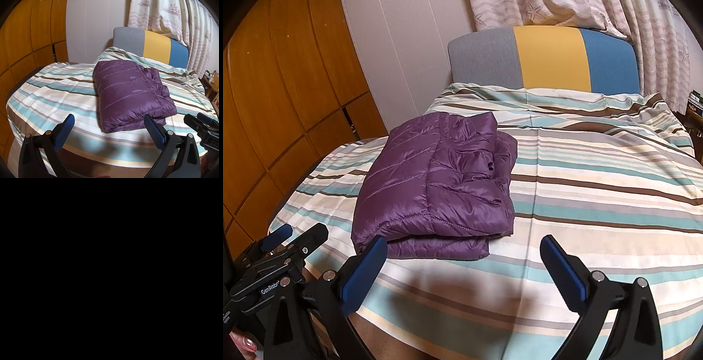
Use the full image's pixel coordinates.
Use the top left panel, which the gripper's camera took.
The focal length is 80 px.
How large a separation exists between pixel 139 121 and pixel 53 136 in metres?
0.202

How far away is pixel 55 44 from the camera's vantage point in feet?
3.484

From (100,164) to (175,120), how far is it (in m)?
0.315

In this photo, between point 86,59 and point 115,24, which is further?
point 86,59

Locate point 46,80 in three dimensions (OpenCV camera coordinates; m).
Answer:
(-0.396, -0.075, 0.418)

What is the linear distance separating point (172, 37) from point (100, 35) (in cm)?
111.9

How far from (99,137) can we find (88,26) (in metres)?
1.541

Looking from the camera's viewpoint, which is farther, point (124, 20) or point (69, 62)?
point (124, 20)

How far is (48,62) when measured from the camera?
1.042m

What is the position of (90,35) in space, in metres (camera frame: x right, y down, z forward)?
(-0.321, -0.963, 1.186)

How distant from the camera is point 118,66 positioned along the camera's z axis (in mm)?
355

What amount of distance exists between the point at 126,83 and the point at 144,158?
0.762 ft

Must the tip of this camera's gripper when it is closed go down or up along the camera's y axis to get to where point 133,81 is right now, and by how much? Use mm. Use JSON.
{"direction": "up", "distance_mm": 70}

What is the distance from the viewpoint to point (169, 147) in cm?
4.7

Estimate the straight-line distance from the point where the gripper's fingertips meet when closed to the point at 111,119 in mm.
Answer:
82

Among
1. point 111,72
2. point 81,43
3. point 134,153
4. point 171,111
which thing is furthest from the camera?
point 81,43

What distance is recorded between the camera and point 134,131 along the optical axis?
228 mm

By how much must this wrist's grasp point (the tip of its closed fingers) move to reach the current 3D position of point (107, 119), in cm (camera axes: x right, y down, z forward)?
(-0.6, 3.6, 7.9)

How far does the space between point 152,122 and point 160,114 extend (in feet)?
0.471

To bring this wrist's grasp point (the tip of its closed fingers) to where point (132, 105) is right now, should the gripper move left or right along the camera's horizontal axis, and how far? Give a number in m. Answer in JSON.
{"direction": "right", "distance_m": 0.057}

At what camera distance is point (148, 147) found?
0.188 metres

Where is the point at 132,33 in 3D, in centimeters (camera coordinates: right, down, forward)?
(28.3, -71.6, 83.0)

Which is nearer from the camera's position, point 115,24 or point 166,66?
point 166,66

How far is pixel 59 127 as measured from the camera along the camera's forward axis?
7.6cm

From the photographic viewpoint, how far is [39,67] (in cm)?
61.7

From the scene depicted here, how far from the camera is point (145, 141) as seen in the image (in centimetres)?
20.2

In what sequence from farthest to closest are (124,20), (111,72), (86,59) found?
(86,59), (124,20), (111,72)
